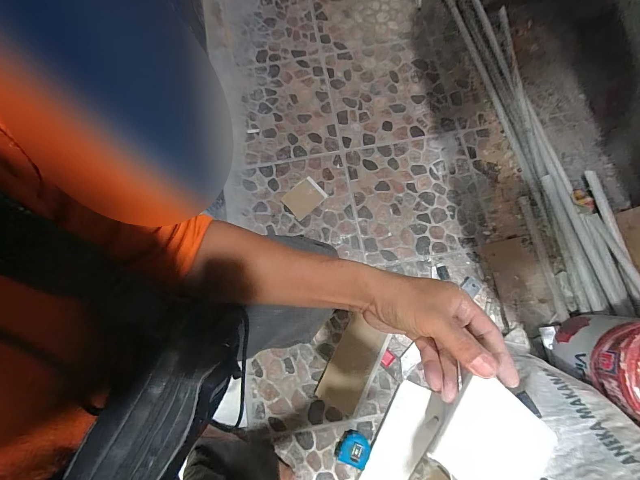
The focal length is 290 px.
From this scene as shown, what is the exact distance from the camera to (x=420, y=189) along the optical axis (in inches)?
30.57

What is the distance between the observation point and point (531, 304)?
0.671 metres

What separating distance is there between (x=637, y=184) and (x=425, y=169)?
0.530 meters

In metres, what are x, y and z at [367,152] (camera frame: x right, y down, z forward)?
(0.132, -0.245, 0.811)

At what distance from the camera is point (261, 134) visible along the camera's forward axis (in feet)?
2.705

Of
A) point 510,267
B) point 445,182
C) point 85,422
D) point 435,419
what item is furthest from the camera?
point 445,182

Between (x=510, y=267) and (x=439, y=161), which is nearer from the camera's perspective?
(x=510, y=267)

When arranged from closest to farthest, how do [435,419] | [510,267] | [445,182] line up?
[435,419] → [510,267] → [445,182]

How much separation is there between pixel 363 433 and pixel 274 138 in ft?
2.531

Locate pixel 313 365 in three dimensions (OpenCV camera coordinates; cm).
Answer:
(-1.6, 29.4, 68.0)

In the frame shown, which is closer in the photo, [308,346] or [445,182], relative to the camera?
[308,346]

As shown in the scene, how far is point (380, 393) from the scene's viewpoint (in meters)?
0.666

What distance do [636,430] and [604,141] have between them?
0.754m

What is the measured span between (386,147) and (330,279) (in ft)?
2.003

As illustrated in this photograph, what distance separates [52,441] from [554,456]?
0.586m

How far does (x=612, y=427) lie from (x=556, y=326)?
27.0 centimetres

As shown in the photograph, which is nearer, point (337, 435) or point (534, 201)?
point (337, 435)

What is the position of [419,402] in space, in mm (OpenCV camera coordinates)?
(221, 362, 644)

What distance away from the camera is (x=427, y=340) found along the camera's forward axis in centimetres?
29.3

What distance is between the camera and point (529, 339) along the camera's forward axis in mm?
644

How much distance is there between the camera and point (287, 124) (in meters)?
0.830

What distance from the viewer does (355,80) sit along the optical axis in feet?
2.846

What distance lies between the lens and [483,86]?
854 mm
